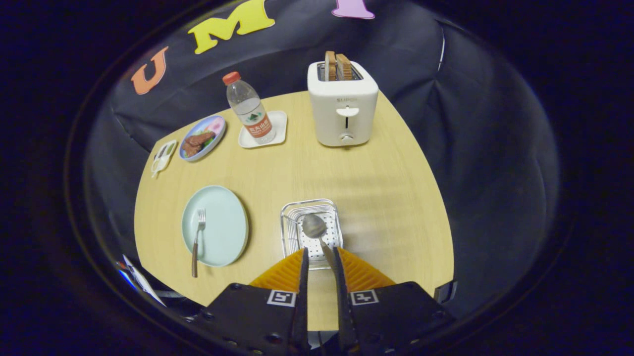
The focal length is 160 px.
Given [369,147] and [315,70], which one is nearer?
[315,70]

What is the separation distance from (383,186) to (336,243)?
0.158 meters

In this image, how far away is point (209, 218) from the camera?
0.290 metres

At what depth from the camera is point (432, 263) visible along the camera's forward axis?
22.0 cm

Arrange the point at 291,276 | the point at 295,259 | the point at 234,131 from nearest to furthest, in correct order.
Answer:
1. the point at 291,276
2. the point at 295,259
3. the point at 234,131

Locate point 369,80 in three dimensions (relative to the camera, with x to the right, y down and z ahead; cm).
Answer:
(8.4, -20.5, 21.9)

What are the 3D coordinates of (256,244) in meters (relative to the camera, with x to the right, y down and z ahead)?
(-0.128, 0.143, 0.270)

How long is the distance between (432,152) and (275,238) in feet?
2.766

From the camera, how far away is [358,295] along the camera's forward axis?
60 millimetres

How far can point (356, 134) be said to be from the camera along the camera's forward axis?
305mm

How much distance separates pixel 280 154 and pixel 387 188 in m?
0.258

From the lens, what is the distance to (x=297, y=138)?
38.7cm

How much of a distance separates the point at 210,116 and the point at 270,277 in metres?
0.622

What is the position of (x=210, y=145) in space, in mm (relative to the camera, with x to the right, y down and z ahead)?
(-322, -120, 367)

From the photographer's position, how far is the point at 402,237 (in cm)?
25.8

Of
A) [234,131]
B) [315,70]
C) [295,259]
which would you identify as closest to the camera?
[295,259]

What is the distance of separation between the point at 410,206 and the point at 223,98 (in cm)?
81.4

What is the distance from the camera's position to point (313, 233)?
0.774ft

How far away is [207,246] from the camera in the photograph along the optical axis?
25.7 cm

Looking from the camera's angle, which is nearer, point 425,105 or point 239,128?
point 239,128

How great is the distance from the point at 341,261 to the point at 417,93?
829 millimetres

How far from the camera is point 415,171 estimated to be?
1.048ft
